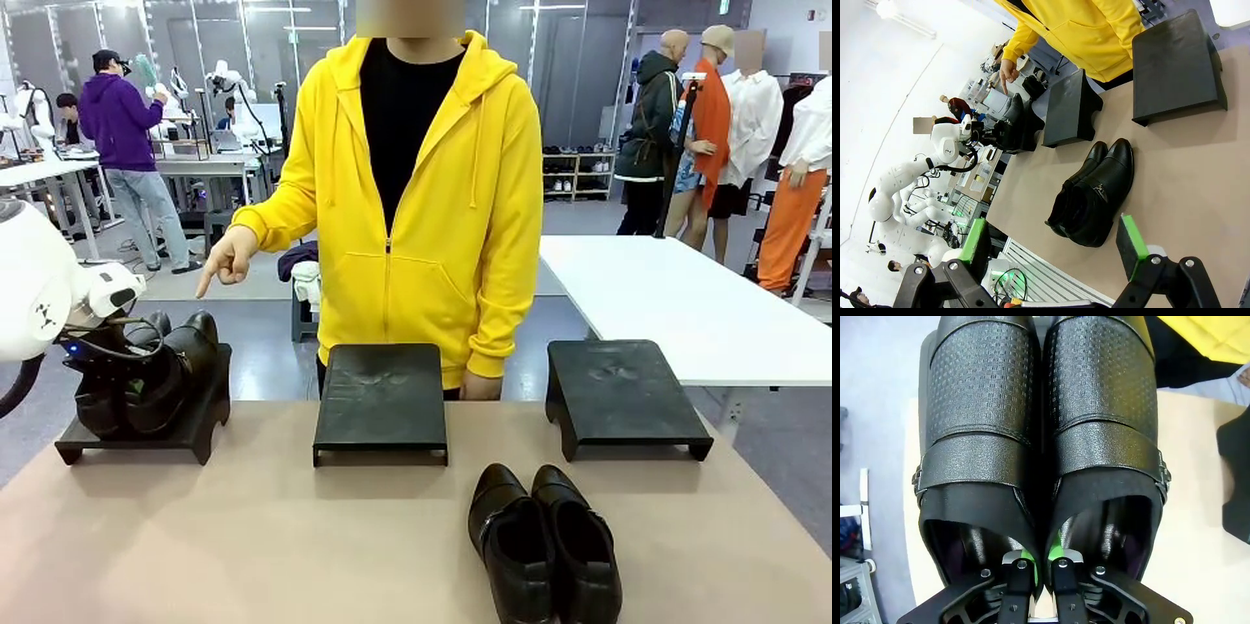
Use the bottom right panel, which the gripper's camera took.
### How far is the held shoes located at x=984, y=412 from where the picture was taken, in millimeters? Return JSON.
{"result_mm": 107}

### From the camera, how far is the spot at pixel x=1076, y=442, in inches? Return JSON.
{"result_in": 4.3}

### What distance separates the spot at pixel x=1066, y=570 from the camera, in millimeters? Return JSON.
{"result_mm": 100}

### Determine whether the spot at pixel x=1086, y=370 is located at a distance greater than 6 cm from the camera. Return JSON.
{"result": true}

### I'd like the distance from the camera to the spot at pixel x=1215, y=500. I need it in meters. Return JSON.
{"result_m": 0.294}

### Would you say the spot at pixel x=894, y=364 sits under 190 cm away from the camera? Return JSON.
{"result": true}

